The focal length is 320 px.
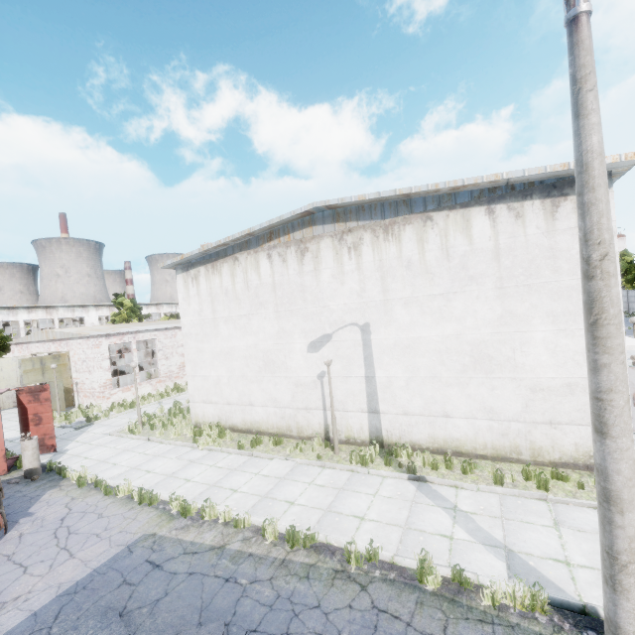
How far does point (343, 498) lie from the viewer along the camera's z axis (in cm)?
862

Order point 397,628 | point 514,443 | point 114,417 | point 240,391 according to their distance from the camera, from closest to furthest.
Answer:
point 397,628, point 514,443, point 240,391, point 114,417

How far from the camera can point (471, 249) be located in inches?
382

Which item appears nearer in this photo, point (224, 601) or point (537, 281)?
point (224, 601)

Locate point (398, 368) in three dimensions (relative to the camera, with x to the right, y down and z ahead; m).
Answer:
(2.79, 1.76, 10.94)

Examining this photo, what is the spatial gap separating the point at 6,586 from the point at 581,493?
1320 cm

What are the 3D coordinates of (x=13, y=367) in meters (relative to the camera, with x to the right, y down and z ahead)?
(-23.47, 3.87, 24.50)

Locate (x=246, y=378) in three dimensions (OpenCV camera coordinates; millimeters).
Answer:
(-3126, 2689, 13992)

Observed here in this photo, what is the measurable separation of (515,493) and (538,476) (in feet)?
2.52

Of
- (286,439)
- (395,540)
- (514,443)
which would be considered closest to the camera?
(395,540)

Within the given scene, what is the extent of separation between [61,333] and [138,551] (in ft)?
69.6

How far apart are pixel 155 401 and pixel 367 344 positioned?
17610 mm

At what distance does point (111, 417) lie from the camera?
18859mm

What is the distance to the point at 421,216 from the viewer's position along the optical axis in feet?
33.8

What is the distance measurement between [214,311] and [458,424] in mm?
10904

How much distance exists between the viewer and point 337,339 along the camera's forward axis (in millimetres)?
11898

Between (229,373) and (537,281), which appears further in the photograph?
(229,373)

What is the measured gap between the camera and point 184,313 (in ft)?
50.9

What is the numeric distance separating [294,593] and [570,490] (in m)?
7.17

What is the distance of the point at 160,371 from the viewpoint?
25.1m

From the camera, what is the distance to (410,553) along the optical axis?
6.52 m

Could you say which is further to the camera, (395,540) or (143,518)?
(143,518)

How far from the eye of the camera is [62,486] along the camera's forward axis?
35.8ft
